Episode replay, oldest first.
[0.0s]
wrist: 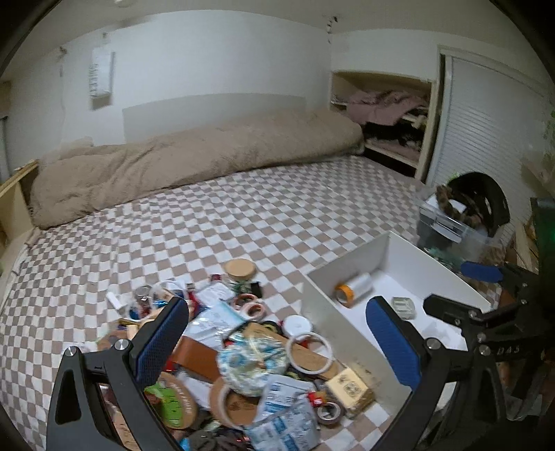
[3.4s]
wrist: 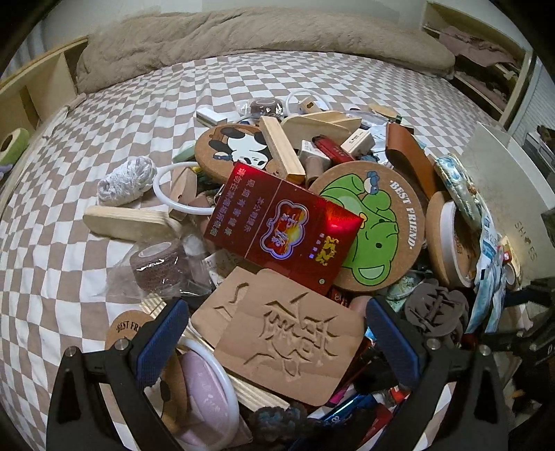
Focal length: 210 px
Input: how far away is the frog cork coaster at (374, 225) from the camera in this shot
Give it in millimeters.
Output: 137
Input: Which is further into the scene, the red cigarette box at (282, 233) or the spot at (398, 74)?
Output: spot at (398, 74)
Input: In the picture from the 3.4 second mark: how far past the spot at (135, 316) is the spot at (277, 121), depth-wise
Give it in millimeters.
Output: 85
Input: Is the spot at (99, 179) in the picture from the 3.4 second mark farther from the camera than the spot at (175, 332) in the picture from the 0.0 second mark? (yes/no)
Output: Yes
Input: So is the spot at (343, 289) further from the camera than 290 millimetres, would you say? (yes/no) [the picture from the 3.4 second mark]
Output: No
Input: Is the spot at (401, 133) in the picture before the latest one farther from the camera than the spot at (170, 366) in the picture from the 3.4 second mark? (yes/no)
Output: Yes
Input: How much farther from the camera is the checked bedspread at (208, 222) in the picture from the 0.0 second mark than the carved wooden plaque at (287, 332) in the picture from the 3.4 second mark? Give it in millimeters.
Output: 534
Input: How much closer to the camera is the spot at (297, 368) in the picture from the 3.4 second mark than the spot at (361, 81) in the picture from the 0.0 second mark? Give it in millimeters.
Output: 1055
